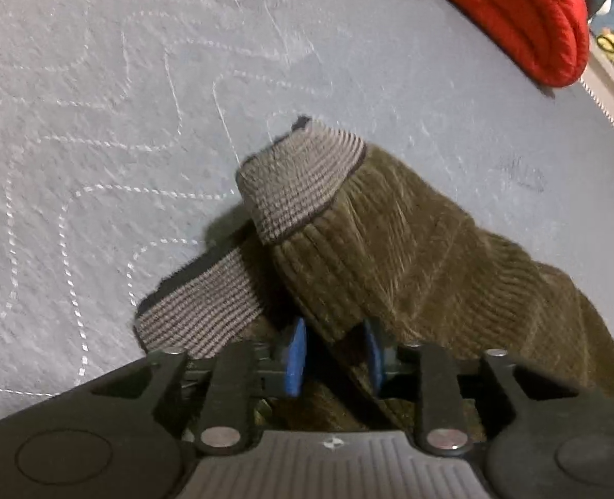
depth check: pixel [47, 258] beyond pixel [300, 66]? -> no
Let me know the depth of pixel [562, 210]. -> 49.7 centimetres
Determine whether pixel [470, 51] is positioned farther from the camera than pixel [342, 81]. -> yes
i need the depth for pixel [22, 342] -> 16.2 centimetres
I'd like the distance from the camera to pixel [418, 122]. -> 39.8 centimetres
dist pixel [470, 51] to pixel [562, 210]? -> 33.1 centimetres
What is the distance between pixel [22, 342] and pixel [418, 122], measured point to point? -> 41.2 centimetres
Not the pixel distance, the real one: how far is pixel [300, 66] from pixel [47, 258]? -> 28.4 centimetres
